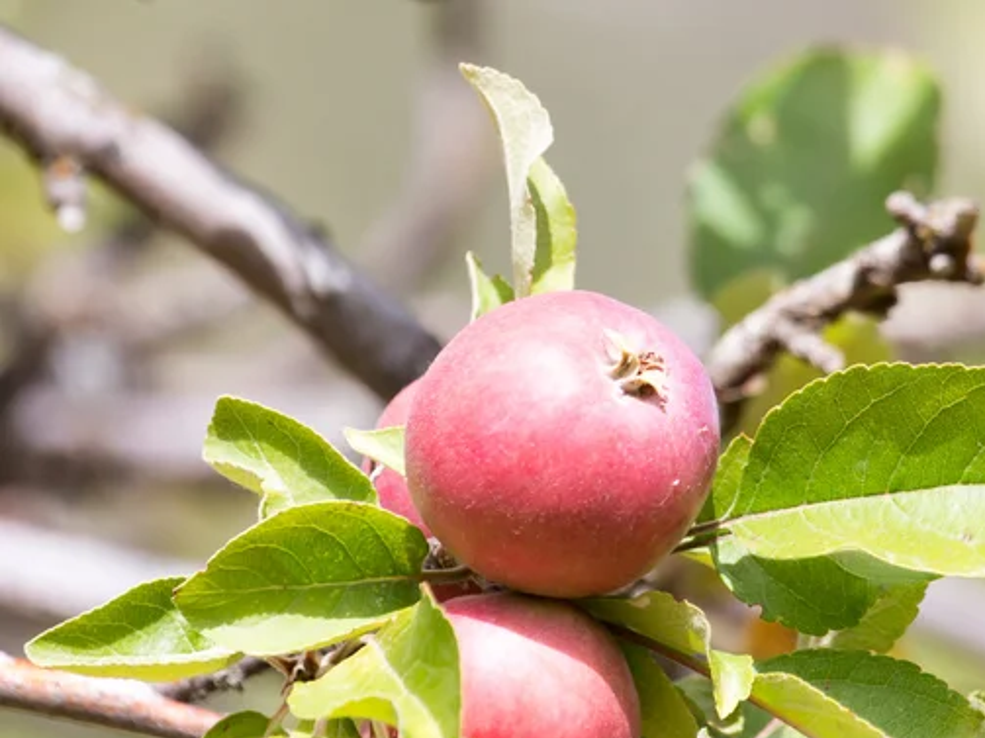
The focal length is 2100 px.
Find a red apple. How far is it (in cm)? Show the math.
Position in the image: (562, 445)
Edges: (418, 507), (707, 378)
Span in the image = √((707 − 418)² + (507 − 378)²) = 316 px
Real span ≈ 5.6 cm
Distance = focal length × real span / span in the image = 2100 × 5.6 / 316 = 37.2 cm
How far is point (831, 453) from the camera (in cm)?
38.9
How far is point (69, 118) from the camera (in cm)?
60.5
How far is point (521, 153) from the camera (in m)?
0.423
